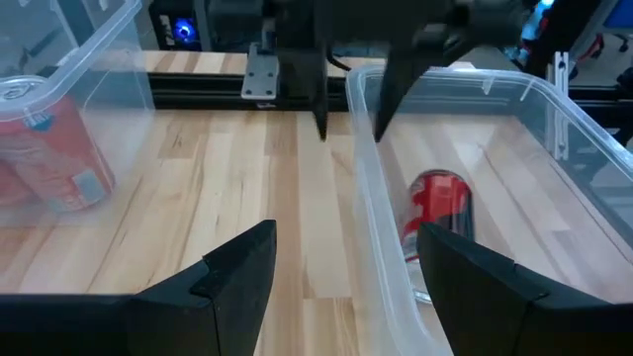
How far off are the gripper fingertips from the red soda can at pixel (16, 194)?
(1) 35 centimeters
(2) 25 centimeters
(3) 49 centimeters
1
